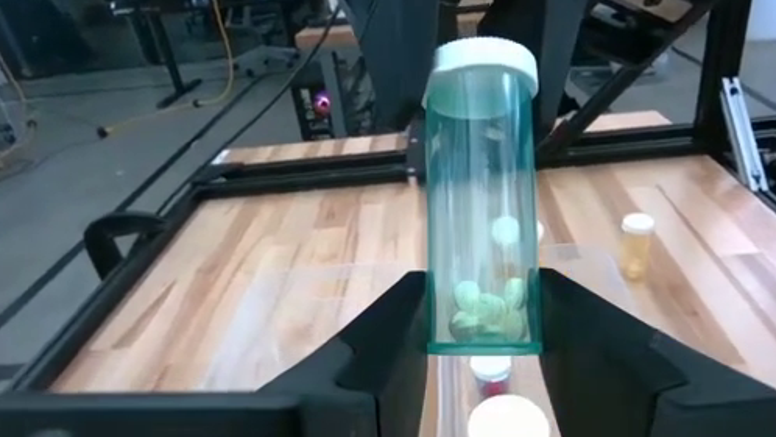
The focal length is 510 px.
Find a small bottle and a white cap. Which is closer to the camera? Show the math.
Small bottle: pixel (639, 223), depth ≈ 46.2 cm
White cap: pixel (508, 420), depth ≈ 28.4 cm
Depths: 28.4 < 46.2
Closer: white cap
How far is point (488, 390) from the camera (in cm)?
32.6
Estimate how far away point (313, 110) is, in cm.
257.1
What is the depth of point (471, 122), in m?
0.103
